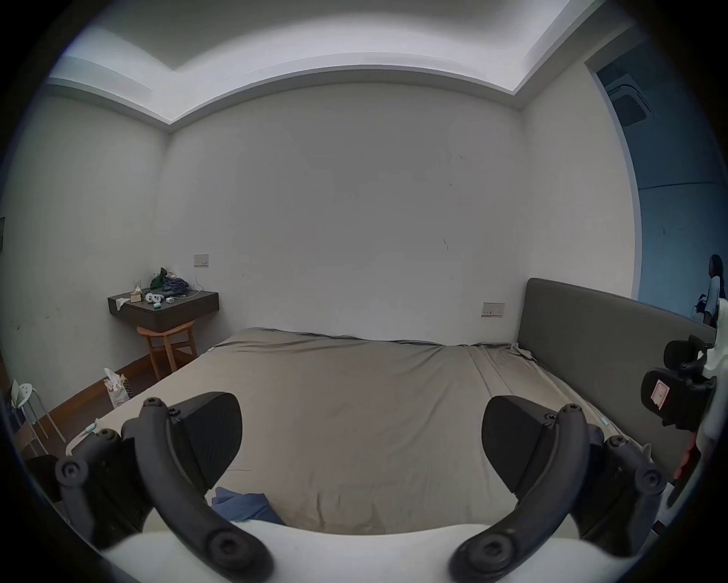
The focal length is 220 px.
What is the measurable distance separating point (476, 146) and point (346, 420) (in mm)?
1712

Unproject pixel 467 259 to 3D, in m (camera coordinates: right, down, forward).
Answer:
(0.659, -0.208, 1.264)

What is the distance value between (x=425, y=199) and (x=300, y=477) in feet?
4.710

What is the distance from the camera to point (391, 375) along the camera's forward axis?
0.965 m

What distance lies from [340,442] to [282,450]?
17.8 cm

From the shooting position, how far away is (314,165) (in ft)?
4.012

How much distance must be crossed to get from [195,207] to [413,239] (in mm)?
1731

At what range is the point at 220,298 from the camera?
4.713ft

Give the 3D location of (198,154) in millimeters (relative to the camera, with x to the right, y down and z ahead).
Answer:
(-1423, -1186, 1235)

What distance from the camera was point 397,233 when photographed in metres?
1.270

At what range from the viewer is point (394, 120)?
3.700ft

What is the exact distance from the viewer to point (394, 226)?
1.262 metres

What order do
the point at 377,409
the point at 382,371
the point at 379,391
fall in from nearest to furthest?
the point at 377,409, the point at 379,391, the point at 382,371

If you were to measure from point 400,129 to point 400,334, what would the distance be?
4.481 feet

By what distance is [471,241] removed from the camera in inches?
48.86

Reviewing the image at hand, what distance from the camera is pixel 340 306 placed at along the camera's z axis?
54.18 inches

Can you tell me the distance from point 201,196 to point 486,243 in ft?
7.064

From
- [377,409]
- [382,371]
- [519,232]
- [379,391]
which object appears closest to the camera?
[377,409]

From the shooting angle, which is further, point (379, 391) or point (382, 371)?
point (382, 371)

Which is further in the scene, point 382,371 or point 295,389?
point 382,371

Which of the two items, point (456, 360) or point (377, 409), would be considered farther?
point (456, 360)

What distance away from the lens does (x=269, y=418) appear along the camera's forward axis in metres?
0.613

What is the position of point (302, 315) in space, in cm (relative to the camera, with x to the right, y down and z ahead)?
(-41.6, 15.3, 140.7)
